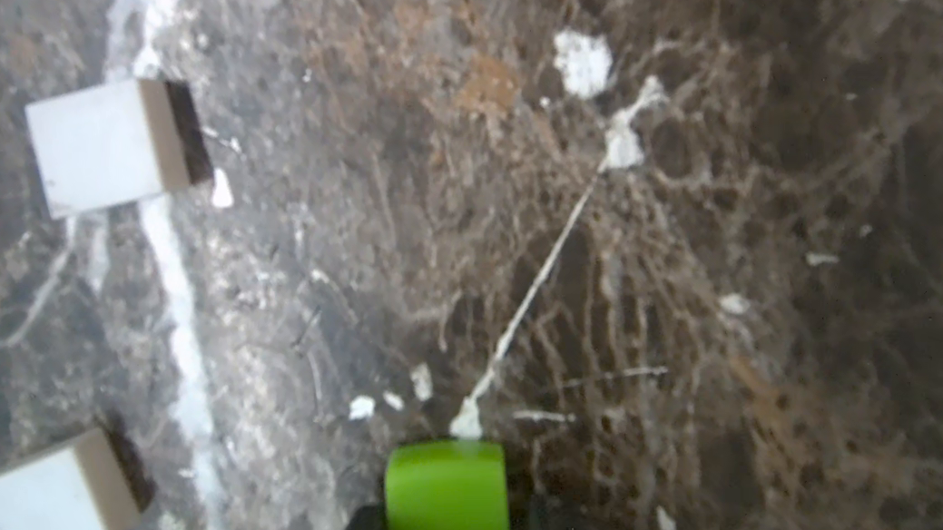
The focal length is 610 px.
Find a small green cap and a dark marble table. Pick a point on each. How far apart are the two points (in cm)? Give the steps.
Small green cap: pixel (448, 513), depth ≈ 9.0 cm
Dark marble table: pixel (820, 116), depth ≈ 8.8 cm
Difference across the image ≈ 7.7 cm
Depth difference = 9.0 - 8.8 = 0.2 cm
Total distance = sqrt(difference across the image^2 + depth difference^2) = sqrt(7.7^2 + 0.2^2) = 7.7 cm
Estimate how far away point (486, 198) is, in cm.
9.2
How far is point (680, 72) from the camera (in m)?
0.089
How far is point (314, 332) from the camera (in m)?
0.096
